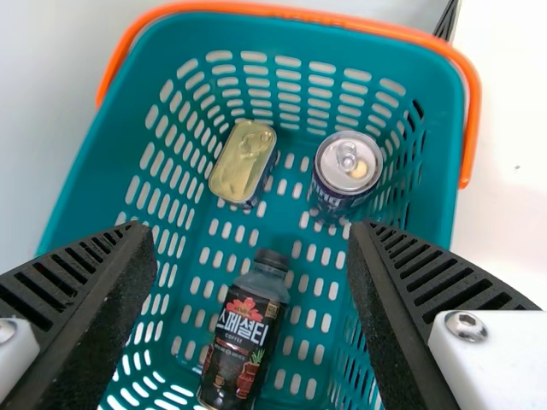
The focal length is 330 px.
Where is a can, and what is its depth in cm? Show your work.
Position in the image: (348, 160)
Edge pixels: (312, 171), (377, 181)
Apparent size = sqrt((377 - 312)**2 + (181 - 171)**2) = 66 px
True size ~ 5.3 cm
Distance from the camera = focal length * true size / apparent size = 330 * 5.3 / 66 = 26.5 cm
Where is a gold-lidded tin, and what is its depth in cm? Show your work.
Position in the image: (242, 170)
Edge pixels: (228, 202), (262, 123)
Apparent size = sqrt((262 - 228)**2 + (202 - 123)**2) = 86 px
True size ~ 10.6 cm
Distance from the camera = focal length * true size / apparent size = 330 * 10.6 / 86 = 40.7 cm
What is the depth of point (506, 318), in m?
0.067
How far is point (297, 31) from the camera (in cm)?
29.1
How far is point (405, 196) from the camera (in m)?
0.282
